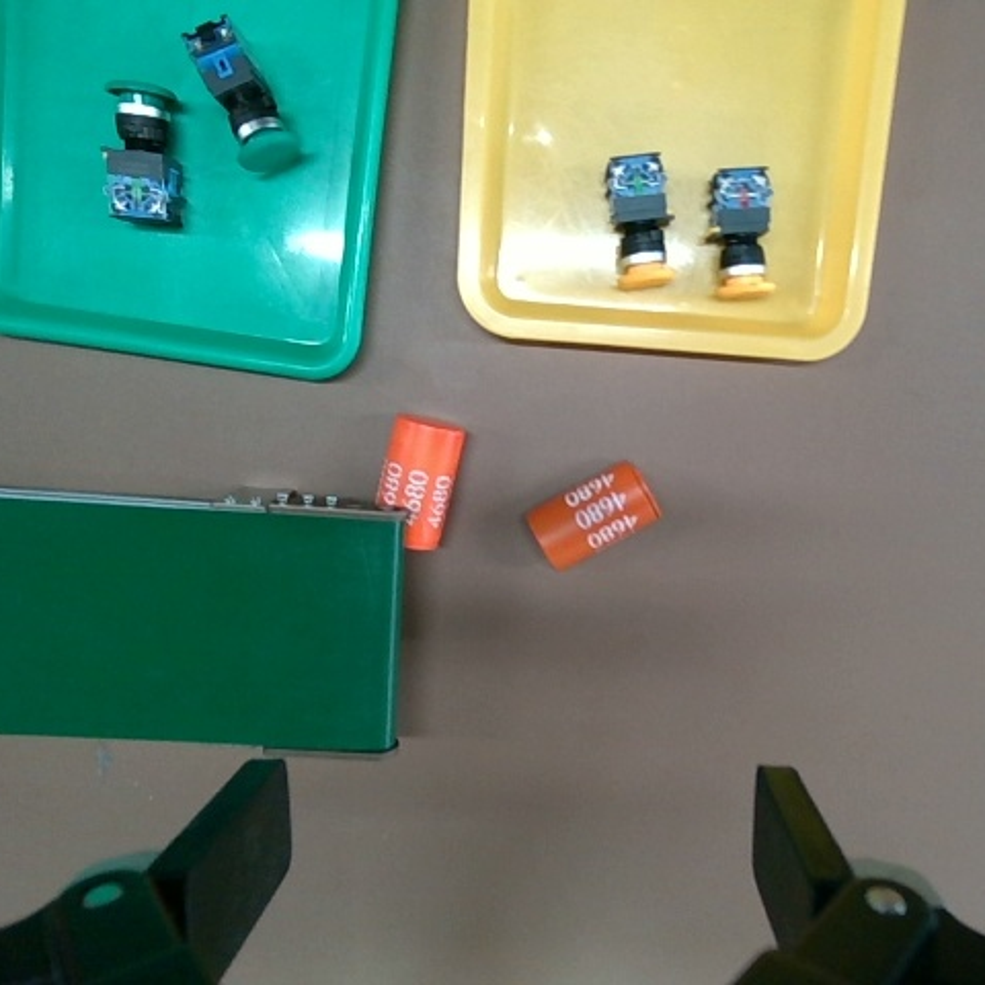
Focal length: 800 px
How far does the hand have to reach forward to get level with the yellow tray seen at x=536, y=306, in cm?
37.7

